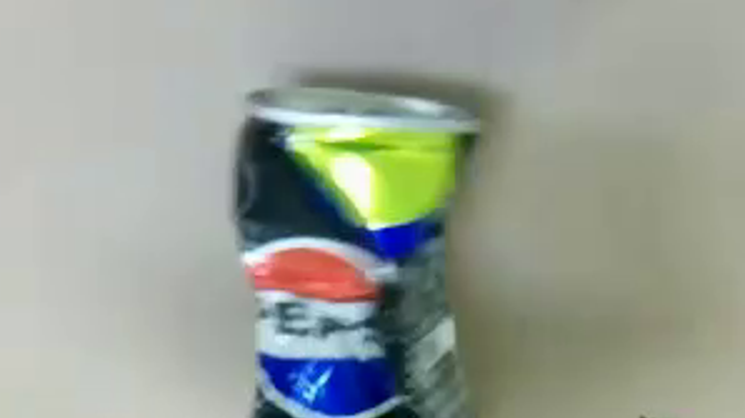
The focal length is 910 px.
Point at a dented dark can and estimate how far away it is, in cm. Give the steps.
Pixel: (353, 354)
Edge pixels: (255, 340), (458, 343)
Apparent span = sqrt((458 - 255)^2 + (343 - 340)^2) = 203 px
True span ≈ 4.4 cm
Depth = focal length * true span / apparent span = 910 * 4.4 / 203 = 19.7 cm
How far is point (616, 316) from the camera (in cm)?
21.4
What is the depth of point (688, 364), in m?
0.213
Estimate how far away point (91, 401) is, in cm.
24.5
